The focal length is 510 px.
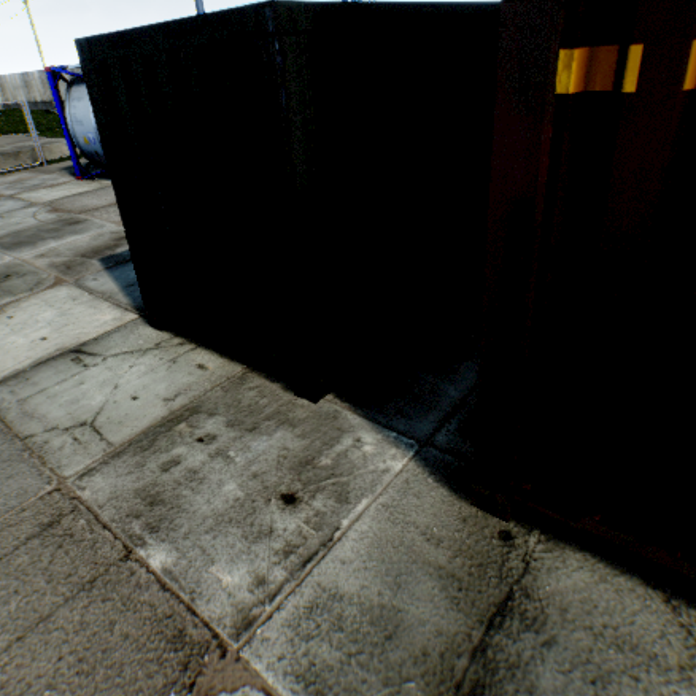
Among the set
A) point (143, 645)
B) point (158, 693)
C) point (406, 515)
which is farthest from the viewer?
point (406, 515)

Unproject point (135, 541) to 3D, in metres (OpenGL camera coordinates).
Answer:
(-1.38, -1.22, -3.31)

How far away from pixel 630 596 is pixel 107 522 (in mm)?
3150

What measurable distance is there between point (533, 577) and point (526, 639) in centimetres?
36

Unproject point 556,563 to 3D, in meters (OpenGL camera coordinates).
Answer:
(1.16, -1.20, -3.08)

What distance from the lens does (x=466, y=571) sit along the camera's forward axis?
3.06 metres

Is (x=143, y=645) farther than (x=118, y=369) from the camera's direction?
No

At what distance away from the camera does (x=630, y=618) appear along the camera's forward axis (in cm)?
281

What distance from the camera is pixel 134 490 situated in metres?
3.68

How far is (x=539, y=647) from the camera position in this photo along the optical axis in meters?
2.70

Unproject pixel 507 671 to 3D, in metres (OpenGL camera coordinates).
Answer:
(0.74, -1.51, -2.62)

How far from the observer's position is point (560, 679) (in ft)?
8.47

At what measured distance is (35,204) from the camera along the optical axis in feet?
38.4

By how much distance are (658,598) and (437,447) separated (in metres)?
1.51

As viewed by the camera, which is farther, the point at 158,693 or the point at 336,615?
the point at 336,615

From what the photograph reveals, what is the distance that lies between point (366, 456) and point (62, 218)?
383 inches

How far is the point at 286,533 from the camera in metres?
3.32

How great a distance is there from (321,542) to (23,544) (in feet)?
6.43

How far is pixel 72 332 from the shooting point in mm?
5816

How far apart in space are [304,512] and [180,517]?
2.74 feet

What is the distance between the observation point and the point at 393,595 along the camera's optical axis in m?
2.95

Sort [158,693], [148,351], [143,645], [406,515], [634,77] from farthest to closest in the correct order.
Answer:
[148,351]
[406,515]
[143,645]
[158,693]
[634,77]

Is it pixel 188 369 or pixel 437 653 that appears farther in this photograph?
pixel 188 369
